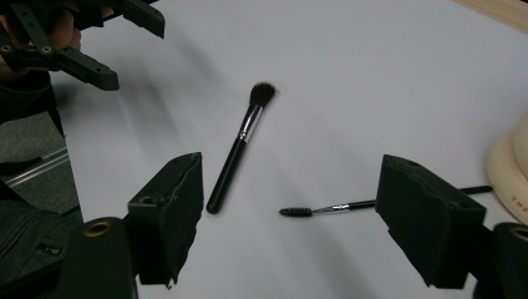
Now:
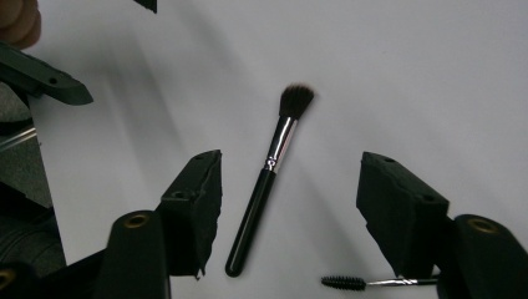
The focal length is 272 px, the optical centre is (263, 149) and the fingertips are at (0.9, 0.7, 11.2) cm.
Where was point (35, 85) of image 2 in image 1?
[86, 73]
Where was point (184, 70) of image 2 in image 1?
[179, 82]
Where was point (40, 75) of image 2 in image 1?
[91, 66]
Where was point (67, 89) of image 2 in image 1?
[106, 75]
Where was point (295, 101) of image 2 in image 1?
[261, 94]
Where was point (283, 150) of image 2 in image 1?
[251, 126]
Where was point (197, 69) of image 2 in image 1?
[188, 81]
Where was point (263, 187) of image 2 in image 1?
[235, 151]
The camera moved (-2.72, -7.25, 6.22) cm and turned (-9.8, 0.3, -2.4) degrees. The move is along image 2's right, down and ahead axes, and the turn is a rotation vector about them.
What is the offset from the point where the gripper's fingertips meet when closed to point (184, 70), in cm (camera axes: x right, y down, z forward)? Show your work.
In image 1: (179, 82)
Lens distortion: small
With the camera's turn undone = (179, 82) rotated by (9.8, -0.3, 2.4) degrees = (176, 26)
Disparity in y = 26 - 70 = -44 px
Pixels from centre = 26 - 149 = -123 px
Depth = (focal length · move down - pixels from centre · move ahead) / disparity = (272 · (-7.25) - (-123) · 6.22) / (-44) = (-1972 - (-765.06)) / (-44) = -1206.94 / (-44) = 27.4 cm
Right of the camera = (x - centre x) · depth / focal length = (184 - 263) · 27.4 / 272 = -8.0 cm
Down from the camera = (y - centre y) · depth / focal length = (70 - 149) · 27.4 / 272 = -8.0 cm
From the fingertips = (right, down, depth) - fingertips = (-8.0, -8.0, 27.4) - (0.9, 0.7, 11.2) = (-8.9, -8.7, 16.2) cm
If I closed now, would that point be between the fingertips? no
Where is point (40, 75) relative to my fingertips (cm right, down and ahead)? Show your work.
In image 1: (91, 66)
Lens distortion: small
With the camera's turn undone = (91, 66) rotated by (9.8, -0.3, 2.4) degrees = (81, 3)
Disparity in y = 3 - 75 = -72 px
Pixels from centre = 3 - 149 = -146 px
Depth = (focal length · move down - pixels from centre · move ahead) / disparity = (272 · (-7.25) - (-146) · 6.22) / (-72) = (-1972 - (-908.12)) / (-72) = -1063.88 / (-72) = 14.8 cm
Right of the camera ≈ -12.3 cm
Down from the camera ≈ -4.1 cm
From the fingertips = (right, down, depth) - fingertips = (-12.3, -4.1, 14.8) - (0.9, 0.7, 11.2) = (-13.2, -4.8, 3.6) cm
If I closed now, would that point be between the fingertips? no
